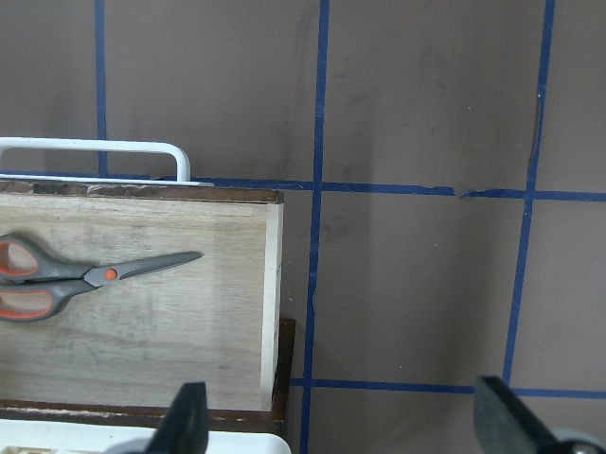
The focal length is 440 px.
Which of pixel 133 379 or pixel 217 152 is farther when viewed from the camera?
pixel 217 152

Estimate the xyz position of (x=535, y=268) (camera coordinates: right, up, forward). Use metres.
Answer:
(0.260, -0.050, 0.500)

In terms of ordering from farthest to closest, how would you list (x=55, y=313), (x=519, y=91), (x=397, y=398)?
(x=397, y=398) → (x=519, y=91) → (x=55, y=313)

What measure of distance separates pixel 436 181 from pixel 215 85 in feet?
0.871

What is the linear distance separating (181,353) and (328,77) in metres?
0.317

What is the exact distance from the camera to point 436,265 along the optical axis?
0.503 m

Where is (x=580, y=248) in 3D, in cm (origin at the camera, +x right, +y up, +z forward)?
(30.9, -2.7, 49.5)

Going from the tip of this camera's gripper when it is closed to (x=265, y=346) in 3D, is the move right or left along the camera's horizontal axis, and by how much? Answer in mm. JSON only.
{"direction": "left", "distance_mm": 46}

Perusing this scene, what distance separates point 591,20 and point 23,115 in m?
0.628

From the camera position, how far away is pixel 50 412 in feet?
1.037

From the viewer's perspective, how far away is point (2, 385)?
39.7cm

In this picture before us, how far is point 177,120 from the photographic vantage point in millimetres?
487

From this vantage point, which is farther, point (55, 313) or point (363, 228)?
point (363, 228)

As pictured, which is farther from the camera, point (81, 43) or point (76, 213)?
point (81, 43)

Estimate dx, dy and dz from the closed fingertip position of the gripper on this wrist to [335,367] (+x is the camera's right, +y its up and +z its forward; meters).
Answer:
(0.022, -0.112, 0.366)

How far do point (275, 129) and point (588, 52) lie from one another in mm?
345

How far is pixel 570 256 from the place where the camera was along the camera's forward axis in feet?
1.631

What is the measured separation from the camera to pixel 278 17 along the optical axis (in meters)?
0.466

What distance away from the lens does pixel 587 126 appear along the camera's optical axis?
1.557 ft

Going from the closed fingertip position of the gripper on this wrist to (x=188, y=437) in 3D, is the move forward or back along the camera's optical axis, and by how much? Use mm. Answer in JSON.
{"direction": "back", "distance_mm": 38}

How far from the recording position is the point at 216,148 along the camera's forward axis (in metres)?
0.490

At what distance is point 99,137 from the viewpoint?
0.491 metres

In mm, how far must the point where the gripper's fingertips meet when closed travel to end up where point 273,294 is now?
199

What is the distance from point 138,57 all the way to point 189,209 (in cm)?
22.2

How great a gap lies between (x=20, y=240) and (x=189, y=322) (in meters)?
0.163

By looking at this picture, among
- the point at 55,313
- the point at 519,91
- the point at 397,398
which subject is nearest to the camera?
the point at 55,313

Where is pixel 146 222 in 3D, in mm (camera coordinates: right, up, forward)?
(-141, 1, 379)
